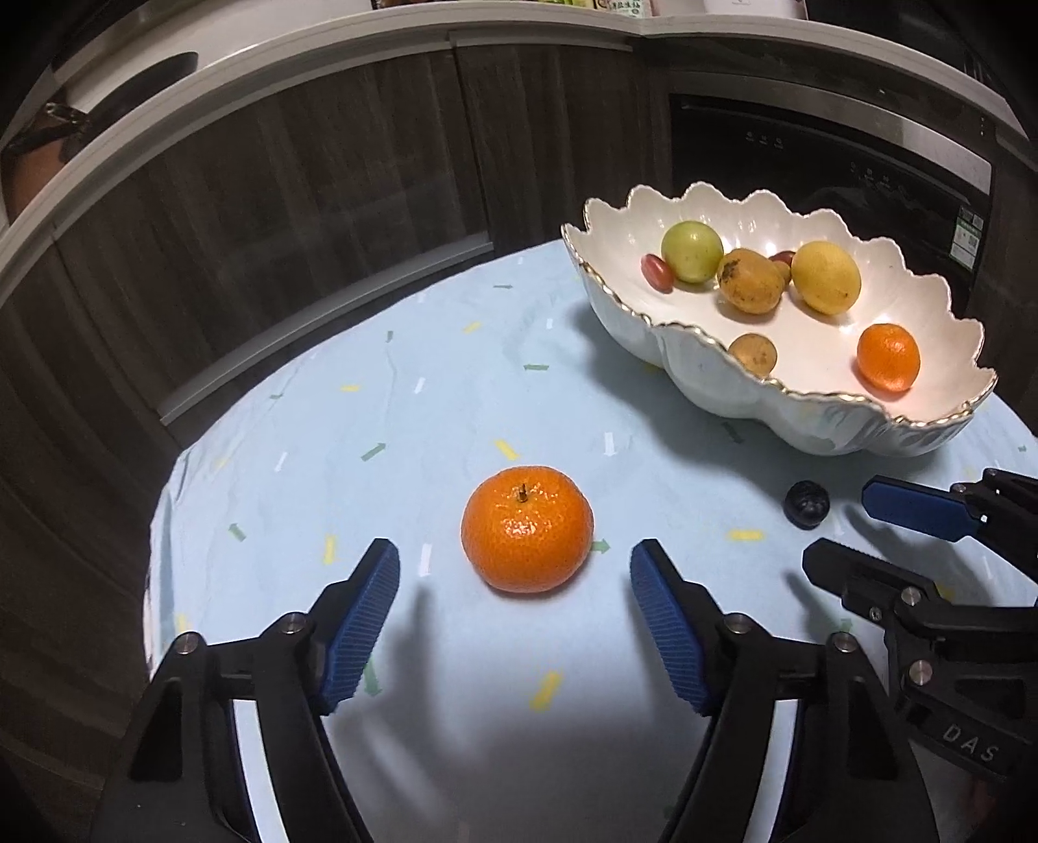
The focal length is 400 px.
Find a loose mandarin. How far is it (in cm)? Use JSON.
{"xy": [528, 527], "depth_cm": 12.5}
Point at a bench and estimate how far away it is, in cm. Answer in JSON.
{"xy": [324, 454], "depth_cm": 20.5}
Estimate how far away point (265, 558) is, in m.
0.161
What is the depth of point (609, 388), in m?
0.210
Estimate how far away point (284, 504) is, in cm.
18.3
